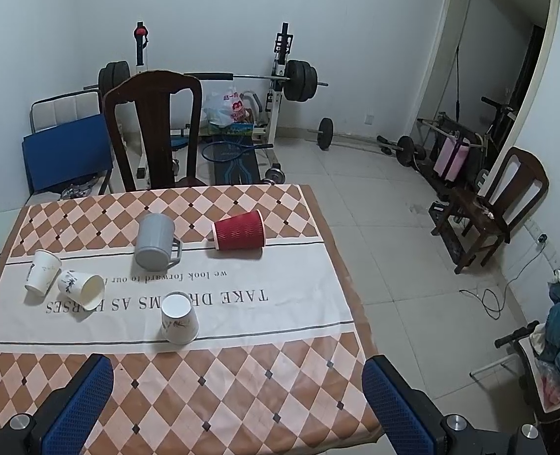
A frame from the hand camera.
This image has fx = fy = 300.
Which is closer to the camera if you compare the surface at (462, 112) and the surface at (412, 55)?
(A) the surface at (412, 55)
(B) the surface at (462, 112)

(A) the surface at (412, 55)

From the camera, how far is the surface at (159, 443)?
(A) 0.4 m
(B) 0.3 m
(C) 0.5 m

(A) 0.4 m

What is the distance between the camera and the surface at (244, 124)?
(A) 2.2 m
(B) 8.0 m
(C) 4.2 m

(A) 2.2 m

